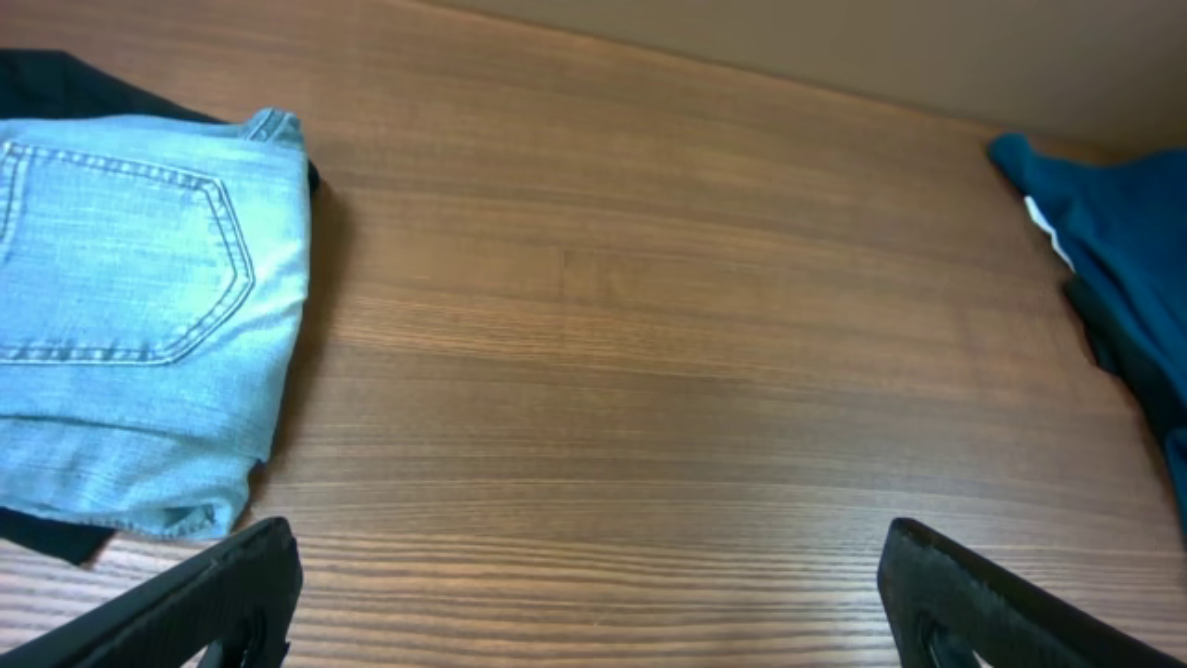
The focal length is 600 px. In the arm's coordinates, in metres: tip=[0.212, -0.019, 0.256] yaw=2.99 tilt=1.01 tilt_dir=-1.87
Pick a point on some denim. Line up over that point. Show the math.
Denim: pixel (154, 205)
Going straight down, the gripper lands at: (471, 646)
Error right in the image ≈ -0.204 m
Error up in the image ≈ 0.212 m
Image right, in the arm's axes = (cos(yaw), sin(yaw)) = (cos(2.99), sin(2.99)) = (-0.989, 0.151)
Image up, in the arm's axes = (-sin(yaw), cos(yaw)) = (-0.151, -0.989)
Move = error right · image right + error up · image up = -0.204 · (-0.989, 0.151) + 0.212 · (-0.151, -0.989) = (0.170, -0.240) m
Target = tip + move = (0.212, -0.019) + (0.170, -0.240) = (0.382, -0.259) m
Distance to move = √(0.170² + (-0.240)²) = 0.294 m
Lined up to begin with (within 0.02 m)? 0.294 ≥ 0.02, so no
